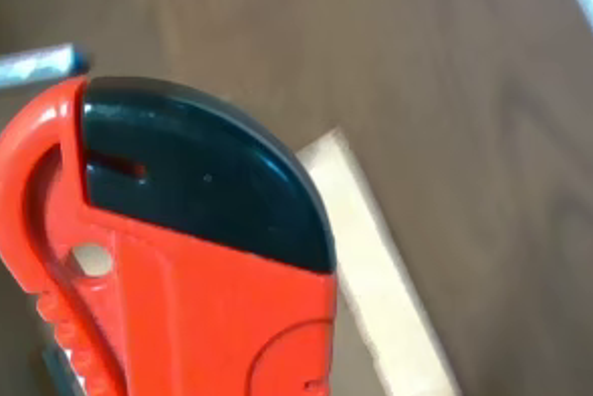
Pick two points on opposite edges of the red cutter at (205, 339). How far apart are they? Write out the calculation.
True size: about 3.2 cm
Opposite edges: (85, 389), (333, 287)
Size in the image = sqrt((333 - 85)^2 + (389 - 287)^2) = 268 px
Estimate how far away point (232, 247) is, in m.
0.070
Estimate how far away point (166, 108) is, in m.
0.068
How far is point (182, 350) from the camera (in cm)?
7.4
